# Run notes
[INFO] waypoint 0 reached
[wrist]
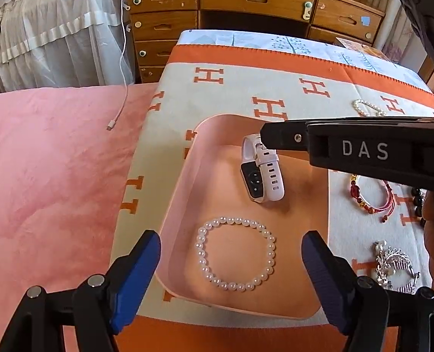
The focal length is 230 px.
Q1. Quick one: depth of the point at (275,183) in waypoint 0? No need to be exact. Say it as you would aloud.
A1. Twenty centimetres

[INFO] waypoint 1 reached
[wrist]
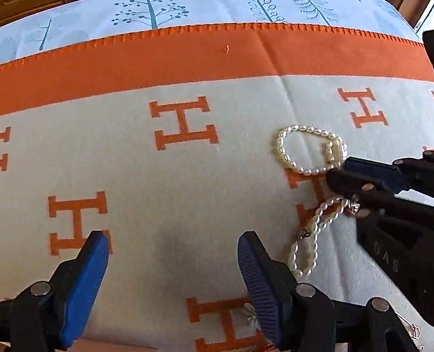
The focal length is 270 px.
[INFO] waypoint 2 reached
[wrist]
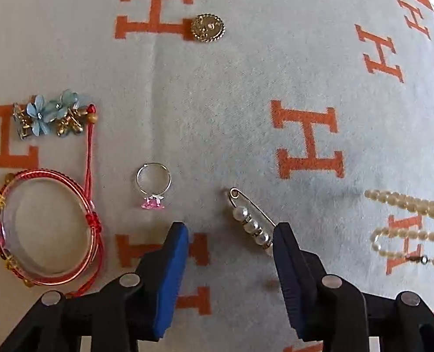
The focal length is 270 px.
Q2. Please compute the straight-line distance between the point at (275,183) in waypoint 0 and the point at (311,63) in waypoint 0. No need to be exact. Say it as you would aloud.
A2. Thirty-two centimetres

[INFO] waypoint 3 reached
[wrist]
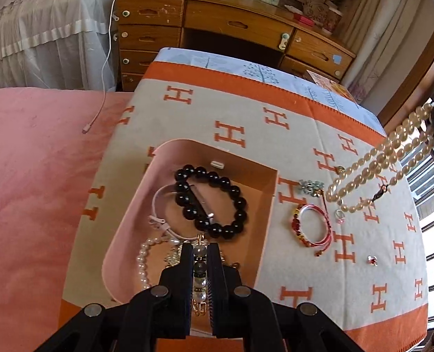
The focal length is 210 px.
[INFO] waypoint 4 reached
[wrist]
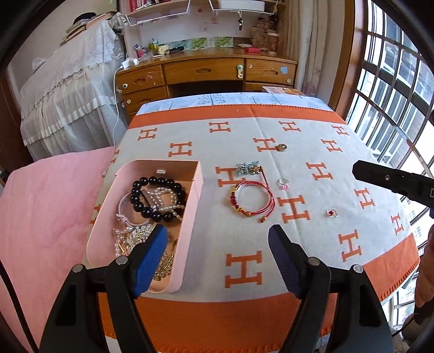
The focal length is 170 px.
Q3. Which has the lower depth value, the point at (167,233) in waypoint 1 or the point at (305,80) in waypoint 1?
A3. The point at (167,233) in waypoint 1

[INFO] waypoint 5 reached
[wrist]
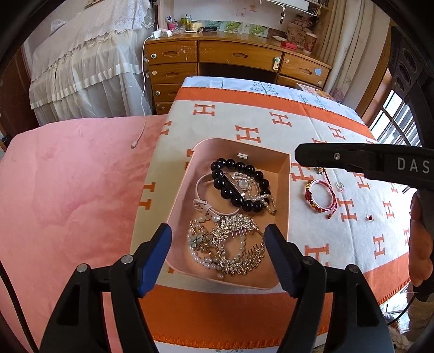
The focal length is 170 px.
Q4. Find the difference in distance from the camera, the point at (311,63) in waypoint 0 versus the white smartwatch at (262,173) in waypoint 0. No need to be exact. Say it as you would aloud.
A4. Eighteen centimetres

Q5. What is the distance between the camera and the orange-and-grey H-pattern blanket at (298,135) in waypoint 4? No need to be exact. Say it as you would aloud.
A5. Thirty-four centimetres

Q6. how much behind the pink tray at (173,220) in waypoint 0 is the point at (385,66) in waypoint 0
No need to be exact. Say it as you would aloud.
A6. Twenty-five centimetres

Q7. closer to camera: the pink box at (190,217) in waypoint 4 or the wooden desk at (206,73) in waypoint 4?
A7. The pink box

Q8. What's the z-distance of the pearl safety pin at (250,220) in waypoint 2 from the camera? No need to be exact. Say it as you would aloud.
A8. Fourteen centimetres

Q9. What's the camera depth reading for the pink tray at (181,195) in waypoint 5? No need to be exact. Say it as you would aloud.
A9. Nineteen centimetres

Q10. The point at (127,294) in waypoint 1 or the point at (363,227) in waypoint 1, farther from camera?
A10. The point at (127,294) in waypoint 1

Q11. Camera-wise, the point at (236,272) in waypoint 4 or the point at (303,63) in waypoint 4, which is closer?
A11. The point at (236,272) in waypoint 4

